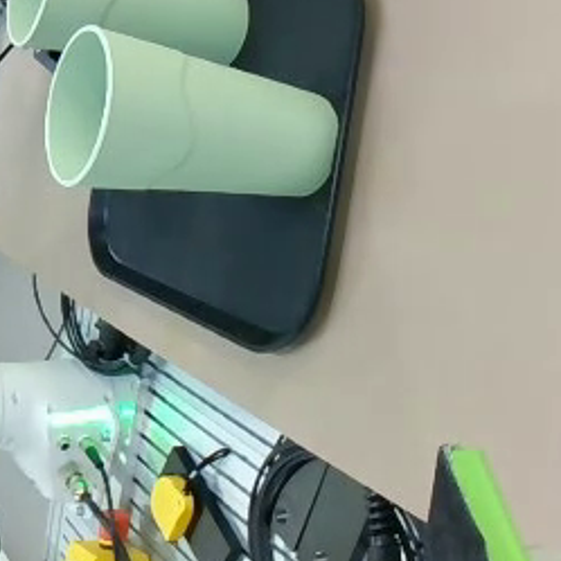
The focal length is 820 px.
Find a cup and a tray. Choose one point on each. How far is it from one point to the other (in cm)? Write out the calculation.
Cup: pixel (145, 116), depth ≈ 40.5 cm
Tray: pixel (235, 262), depth ≈ 56.9 cm
Offset in the image plane ≈ 9.5 cm
Depth offset = 56.9 − 40.5 = 16.4 cm
Straight-line distance = √(offset in the image plane² + depth offset²) = √(9.5² + 16.4²) = 19.0 cm
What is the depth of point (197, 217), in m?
0.618
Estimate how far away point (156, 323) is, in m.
0.659
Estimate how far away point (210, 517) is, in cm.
81.3
